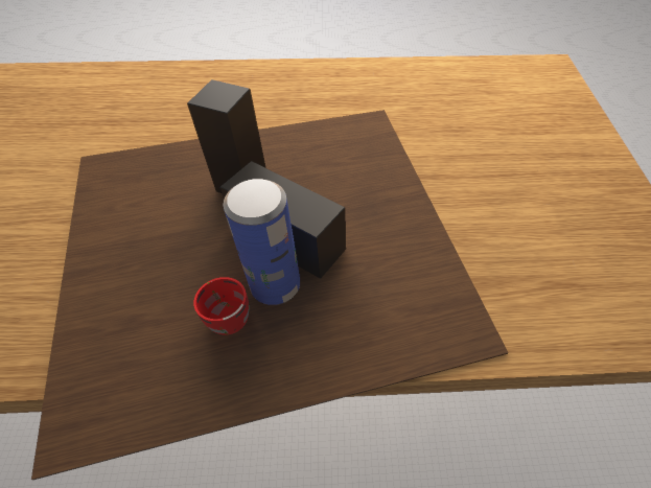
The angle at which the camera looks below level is 51 deg.
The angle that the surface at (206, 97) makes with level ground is 0 deg.
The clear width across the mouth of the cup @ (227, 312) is 4.5 cm.
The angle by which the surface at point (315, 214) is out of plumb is 90 deg.
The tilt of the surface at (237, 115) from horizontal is 90 deg.
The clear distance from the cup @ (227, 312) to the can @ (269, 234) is 0.8 cm.
